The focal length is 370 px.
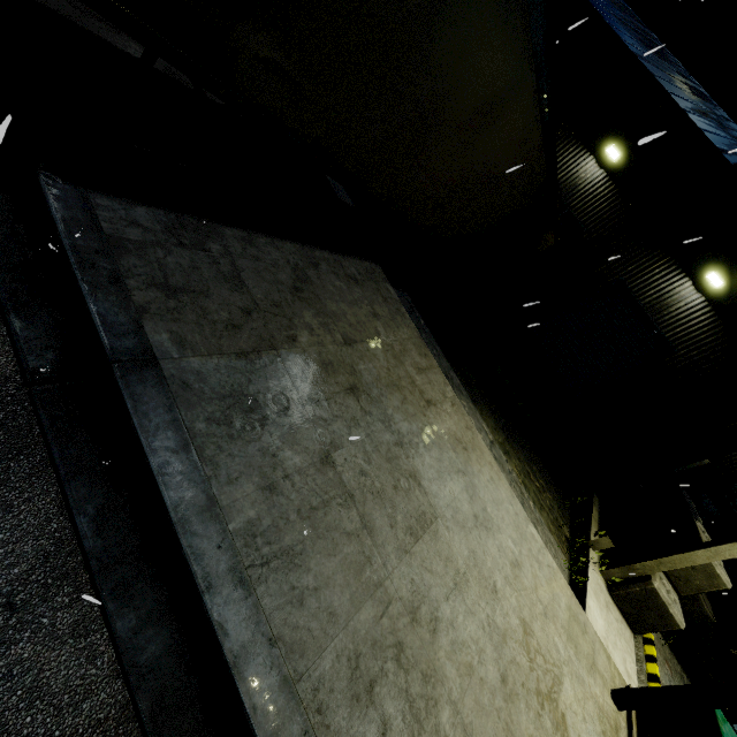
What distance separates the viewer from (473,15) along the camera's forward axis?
3645 mm

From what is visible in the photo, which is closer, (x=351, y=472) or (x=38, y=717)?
(x=38, y=717)

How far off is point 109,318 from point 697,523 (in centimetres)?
1224

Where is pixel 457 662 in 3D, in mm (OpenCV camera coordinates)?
(856, 2821, 3533)

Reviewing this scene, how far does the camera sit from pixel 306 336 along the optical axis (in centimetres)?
446

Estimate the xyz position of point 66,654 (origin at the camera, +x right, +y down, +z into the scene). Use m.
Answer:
(-1.61, 1.52, 1.96)

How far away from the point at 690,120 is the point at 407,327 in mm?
6124

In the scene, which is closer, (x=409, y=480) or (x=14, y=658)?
(x=14, y=658)

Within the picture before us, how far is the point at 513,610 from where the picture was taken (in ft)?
15.2

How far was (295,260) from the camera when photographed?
5180 millimetres

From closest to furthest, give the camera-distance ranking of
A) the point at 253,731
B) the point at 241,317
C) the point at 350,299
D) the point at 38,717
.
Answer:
the point at 38,717 < the point at 253,731 < the point at 241,317 < the point at 350,299

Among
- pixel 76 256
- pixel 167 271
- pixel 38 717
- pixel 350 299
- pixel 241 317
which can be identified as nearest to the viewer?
pixel 38 717

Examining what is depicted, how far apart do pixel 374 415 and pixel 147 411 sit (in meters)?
2.62

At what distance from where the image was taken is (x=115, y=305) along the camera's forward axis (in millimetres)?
2861

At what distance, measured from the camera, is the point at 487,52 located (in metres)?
4.13

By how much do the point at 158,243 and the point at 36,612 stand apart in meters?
2.96

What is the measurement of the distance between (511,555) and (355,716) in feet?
11.4

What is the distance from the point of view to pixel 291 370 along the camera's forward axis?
3967 millimetres

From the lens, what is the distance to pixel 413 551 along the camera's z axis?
153 inches

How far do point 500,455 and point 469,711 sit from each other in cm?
576

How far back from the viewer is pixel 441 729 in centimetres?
304

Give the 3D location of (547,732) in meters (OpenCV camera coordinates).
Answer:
(1.91, 3.89, 3.93)

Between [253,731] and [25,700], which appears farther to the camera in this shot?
[253,731]
